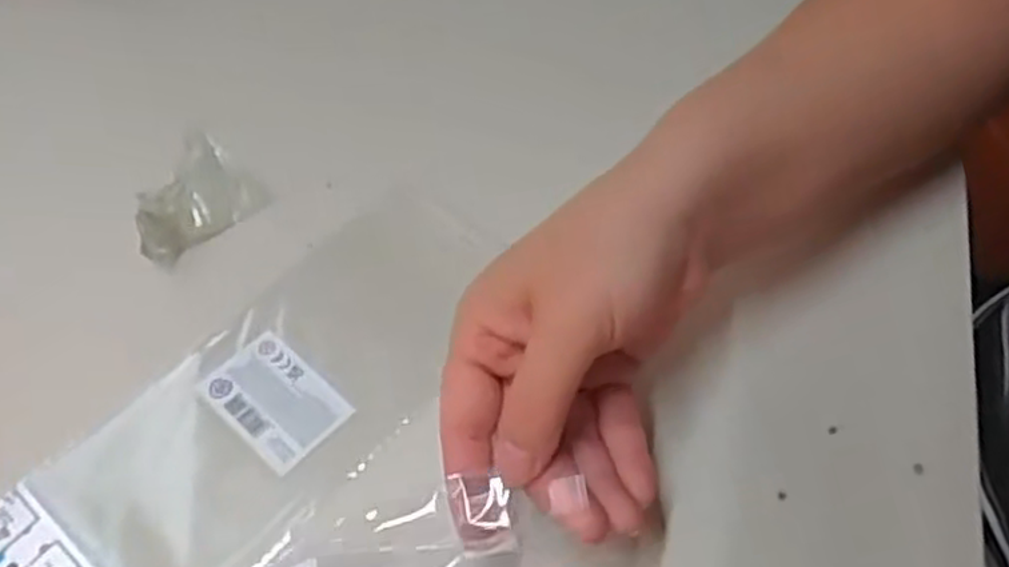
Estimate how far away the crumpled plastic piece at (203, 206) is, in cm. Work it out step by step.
Opposite edges: (229, 158), (145, 256)
Actual size ≈ 6.1 cm
Apparent size = √((229 - 145)² + (256 - 158)²) = 129 px
Focal length ≈ 890 px
Depth = focal length × actual size / apparent size = 890 × 6.1 / 129 = 42.1 cm
